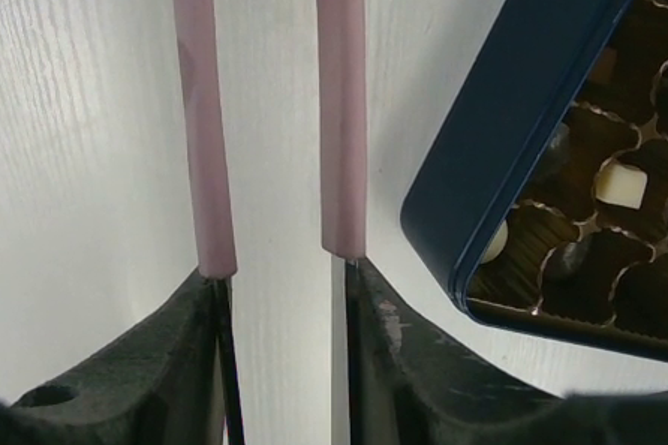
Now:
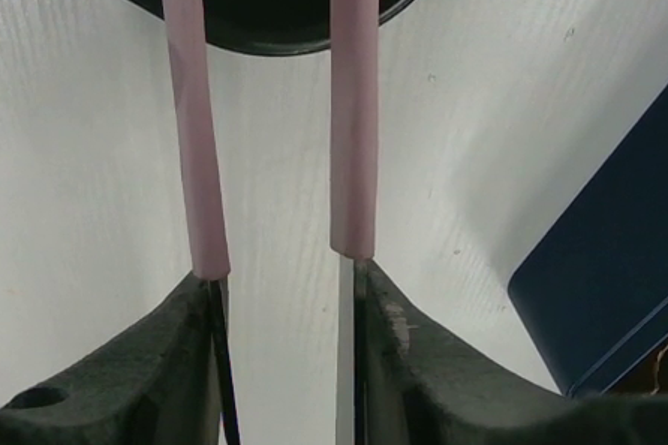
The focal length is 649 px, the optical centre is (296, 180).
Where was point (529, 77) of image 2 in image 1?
out of view
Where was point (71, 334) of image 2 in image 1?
[37, 266]
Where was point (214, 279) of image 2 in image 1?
on the gripper
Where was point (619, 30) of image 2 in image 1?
out of view
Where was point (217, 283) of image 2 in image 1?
on the gripper
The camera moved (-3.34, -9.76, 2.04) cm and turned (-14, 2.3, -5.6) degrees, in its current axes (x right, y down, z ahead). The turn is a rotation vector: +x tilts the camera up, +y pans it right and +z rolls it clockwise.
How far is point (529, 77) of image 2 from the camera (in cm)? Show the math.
Same point in image 1: out of view, so can't triangulate
Estimated depth ≈ 20.1 cm
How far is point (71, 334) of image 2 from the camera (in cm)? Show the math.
Same point in image 1: (37, 266)
Lens distortion: small
Corrected for the turn = (37, 266) rotated by (14, -2.3, 5.6) degrees = (6, 79)
Parallax in y = 79 - 334 = -255 px
Pixels from centre = 79 - 180 = -101 px
Depth = (focal length * move down - pixels from centre * move ahead) / parallax = (649 * (-9.76) - (-101) * 2.04) / (-255) = (-6334.24 - (-206.04)) / (-255) = -6128.2 / (-255) = 24.0 cm
